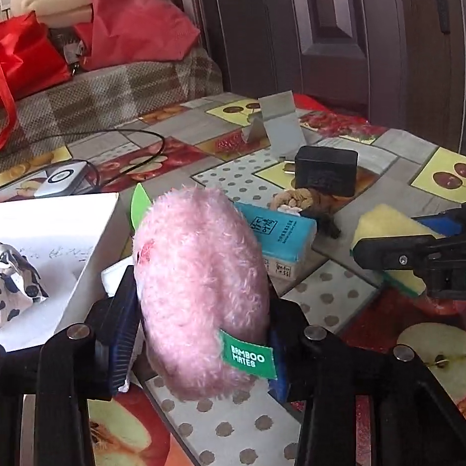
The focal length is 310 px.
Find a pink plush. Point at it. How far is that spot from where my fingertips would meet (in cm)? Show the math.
Where the fingertips would meet: at (193, 282), depth: about 13.1 cm
Pink plush: at (197, 255), depth: about 8.1 cm
Forward = object depth - fingertip depth = 8.1 - 13.1 = -5.0 cm
Right of the fingertips: about 0.1 cm
Down from the fingertips: about -2.1 cm
Straight-line distance = sqrt(forward^2 + right^2 + down^2) = sqrt((-5.0)^2 + 0.1^2 + (-2.1)^2) = 5.4 cm
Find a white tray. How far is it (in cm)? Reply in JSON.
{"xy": [69, 237], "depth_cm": 28.2}
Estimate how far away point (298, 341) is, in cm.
7.5
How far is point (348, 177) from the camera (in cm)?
27.0
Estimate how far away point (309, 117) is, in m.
0.470
